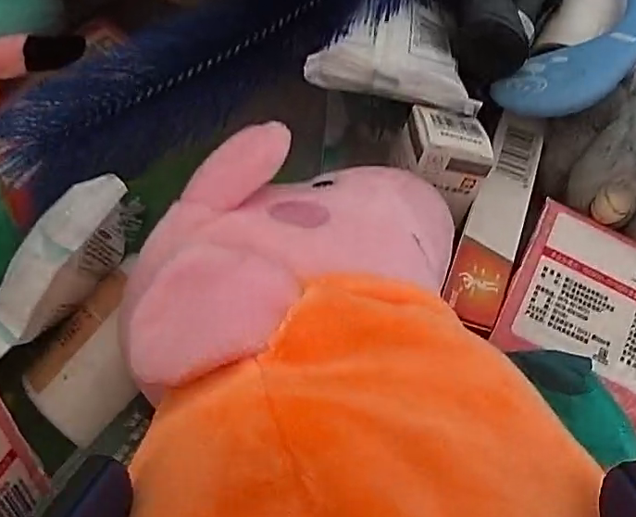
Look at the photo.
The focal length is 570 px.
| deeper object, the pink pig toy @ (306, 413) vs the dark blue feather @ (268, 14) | dark blue feather |
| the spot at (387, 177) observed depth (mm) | 191 |
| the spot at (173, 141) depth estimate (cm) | 21.5 |
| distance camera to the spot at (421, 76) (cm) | 22.4 |
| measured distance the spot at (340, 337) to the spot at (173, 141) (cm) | 13.3 |
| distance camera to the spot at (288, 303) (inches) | 4.8 |
